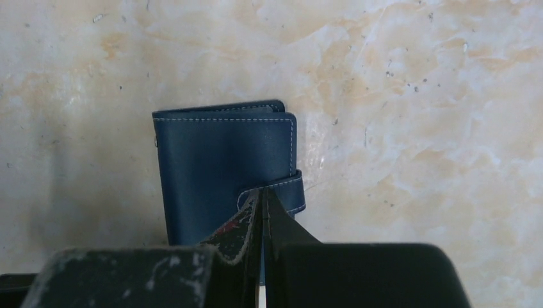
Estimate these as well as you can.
> L/R offset to the blue leather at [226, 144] from the tips, in m?
Left by 0.021 meters.
> Is the blue leather beyond where the jaws end up after a 0.046 meters advance along their pointing direction? Answer yes or no.
No.
